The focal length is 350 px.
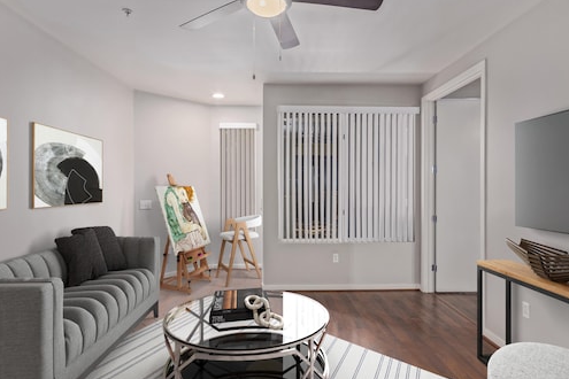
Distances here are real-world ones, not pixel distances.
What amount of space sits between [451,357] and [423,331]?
1.64 feet

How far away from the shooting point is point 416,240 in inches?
177

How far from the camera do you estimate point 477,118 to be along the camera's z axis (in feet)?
14.2

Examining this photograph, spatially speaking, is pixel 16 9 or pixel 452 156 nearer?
pixel 16 9

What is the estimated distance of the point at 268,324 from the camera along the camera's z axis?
2318 mm

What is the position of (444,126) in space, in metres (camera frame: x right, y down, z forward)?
(1.96, -0.77, 4.32)

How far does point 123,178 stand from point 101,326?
8.55ft

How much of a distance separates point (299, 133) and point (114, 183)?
7.76 feet

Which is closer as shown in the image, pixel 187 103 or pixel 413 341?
pixel 413 341

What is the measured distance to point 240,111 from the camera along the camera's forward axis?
18.5ft

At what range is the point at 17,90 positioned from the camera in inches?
105

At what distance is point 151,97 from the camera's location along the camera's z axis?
196 inches

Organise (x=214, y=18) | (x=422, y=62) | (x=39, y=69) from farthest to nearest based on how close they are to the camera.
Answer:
(x=422, y=62), (x=39, y=69), (x=214, y=18)

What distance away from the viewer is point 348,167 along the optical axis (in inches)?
175

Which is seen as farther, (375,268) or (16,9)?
(375,268)

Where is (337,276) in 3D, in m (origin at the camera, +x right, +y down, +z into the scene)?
(0.67, 1.11, 4.50)

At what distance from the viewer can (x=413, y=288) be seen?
4.52 metres

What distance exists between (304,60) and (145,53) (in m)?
1.59

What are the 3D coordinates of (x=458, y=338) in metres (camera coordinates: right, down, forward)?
(1.53, 1.31, 3.12)

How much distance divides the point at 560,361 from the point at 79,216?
3898 mm

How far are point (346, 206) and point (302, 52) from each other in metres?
1.96

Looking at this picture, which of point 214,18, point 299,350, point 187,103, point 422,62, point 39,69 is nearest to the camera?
point 214,18

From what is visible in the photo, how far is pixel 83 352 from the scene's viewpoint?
7.11 feet
